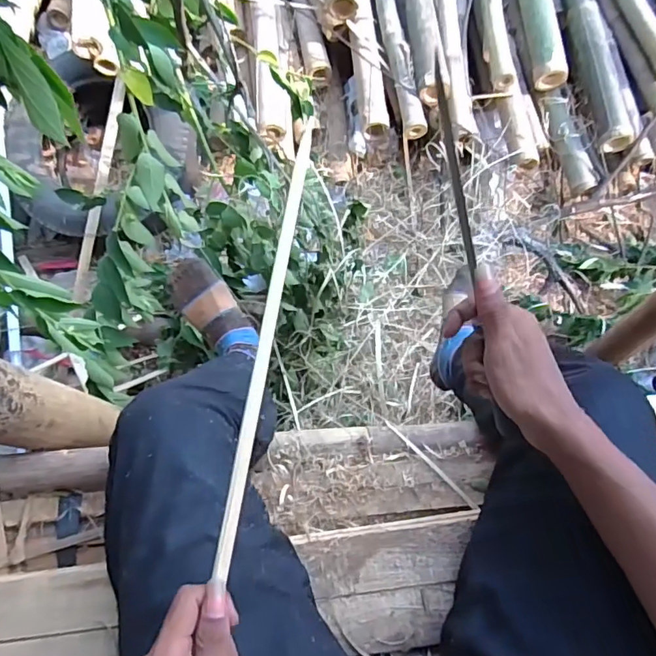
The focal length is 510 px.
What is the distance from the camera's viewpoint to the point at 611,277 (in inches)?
51.87

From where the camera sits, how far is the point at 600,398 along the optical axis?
16.79 inches

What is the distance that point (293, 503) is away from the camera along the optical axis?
0.554 metres

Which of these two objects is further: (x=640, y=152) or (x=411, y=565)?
(x=640, y=152)

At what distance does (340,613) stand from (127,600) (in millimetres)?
181

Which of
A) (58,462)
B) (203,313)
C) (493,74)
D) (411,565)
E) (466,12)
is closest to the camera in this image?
(411,565)

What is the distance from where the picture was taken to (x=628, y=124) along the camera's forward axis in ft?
4.308

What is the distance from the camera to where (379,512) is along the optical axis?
0.553 metres

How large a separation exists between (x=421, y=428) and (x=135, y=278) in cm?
50.3

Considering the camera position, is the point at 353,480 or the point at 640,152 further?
the point at 640,152

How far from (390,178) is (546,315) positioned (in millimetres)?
580

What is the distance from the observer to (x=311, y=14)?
1479 mm

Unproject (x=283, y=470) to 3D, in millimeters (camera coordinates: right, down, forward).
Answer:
(-50, 161, 570)

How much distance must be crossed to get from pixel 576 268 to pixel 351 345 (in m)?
0.651

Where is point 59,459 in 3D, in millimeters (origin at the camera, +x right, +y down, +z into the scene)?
(-291, 143, 551)

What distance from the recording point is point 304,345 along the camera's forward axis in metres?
1.112

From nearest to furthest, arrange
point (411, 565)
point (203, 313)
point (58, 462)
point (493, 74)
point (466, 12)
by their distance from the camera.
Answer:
point (411, 565) → point (58, 462) → point (203, 313) → point (493, 74) → point (466, 12)

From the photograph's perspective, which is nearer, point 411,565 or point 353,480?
point 411,565

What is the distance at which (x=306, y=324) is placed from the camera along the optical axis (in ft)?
3.480

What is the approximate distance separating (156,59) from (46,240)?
112.9 centimetres

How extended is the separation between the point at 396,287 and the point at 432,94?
0.490 meters

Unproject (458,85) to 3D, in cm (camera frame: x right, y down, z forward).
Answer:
(33.4, -61.9, 129.5)

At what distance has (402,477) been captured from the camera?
1.841 ft
